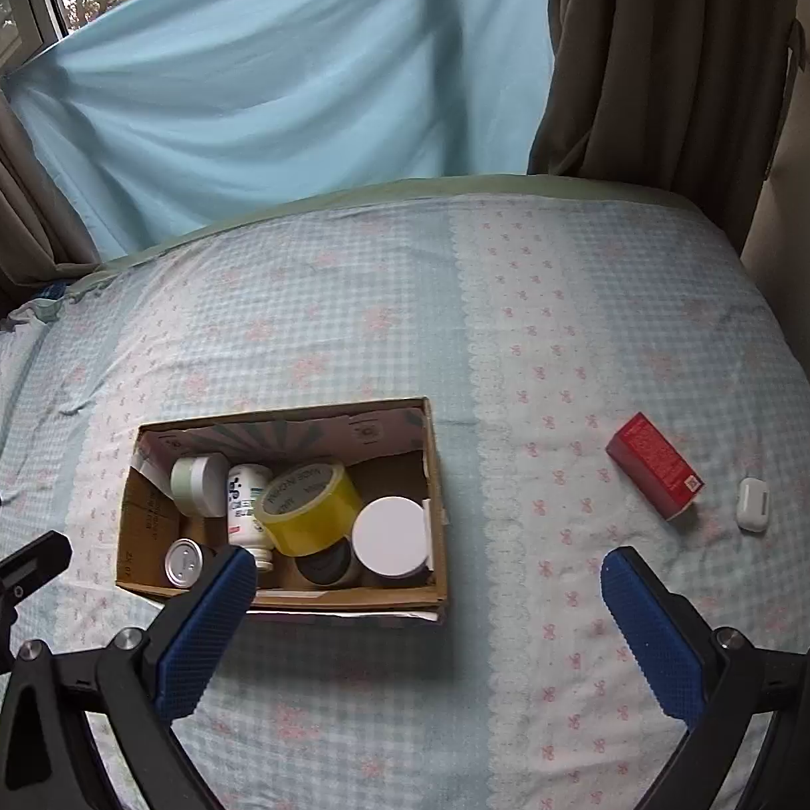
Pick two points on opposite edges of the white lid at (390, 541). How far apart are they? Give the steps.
Real span ~ 6.8 cm
Edges: (390, 496), (390, 576)
Span in pixels = 576 - 496 = 80 px
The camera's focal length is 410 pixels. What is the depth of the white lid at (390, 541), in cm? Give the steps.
Depth = focal length * real span / span in pixels = 410 * 6.8 / 80 = 34.9 cm
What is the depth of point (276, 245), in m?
0.60
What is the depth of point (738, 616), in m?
0.29
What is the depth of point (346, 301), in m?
0.52
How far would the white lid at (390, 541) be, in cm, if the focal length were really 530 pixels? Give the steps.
Depth = focal length * real span / span in pixels = 530 * 6.8 / 80 = 45.0 cm
